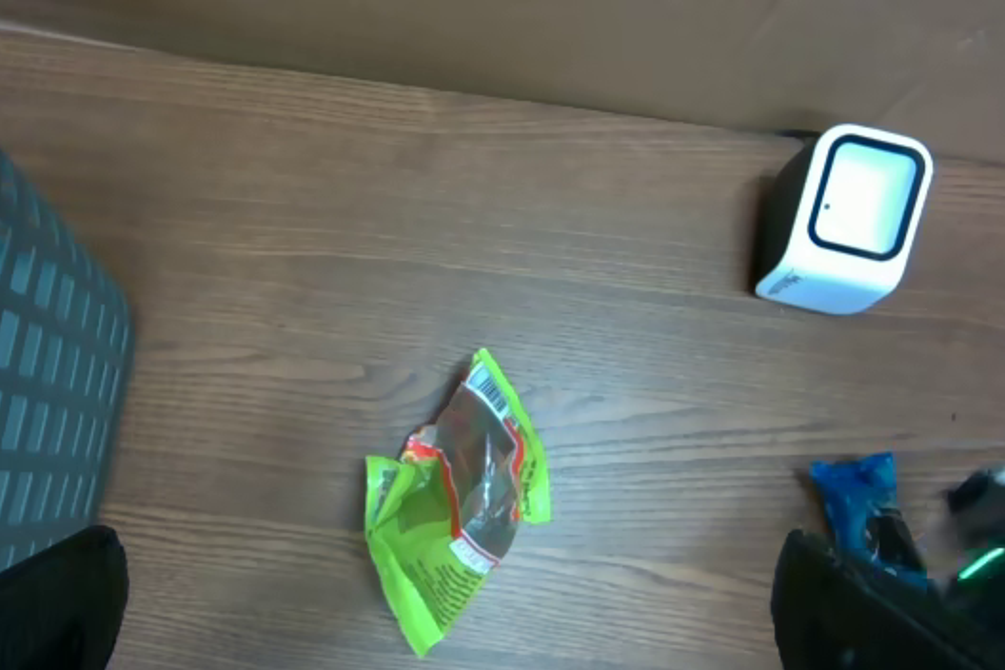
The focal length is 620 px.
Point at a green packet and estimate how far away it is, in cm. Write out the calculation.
Location: (453, 493)
Opposite edges: (402, 451), (503, 555)
Span in the image = √((503 - 402)² + (555 - 451)²) = 145 px
Real span ≈ 10.3 cm
Distance from the camera = focal length · real span / span in the image = 620 · 10.3 / 145 = 44.0 cm
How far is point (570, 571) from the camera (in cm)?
45.2
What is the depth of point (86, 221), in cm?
50.1
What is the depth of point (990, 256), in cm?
53.4
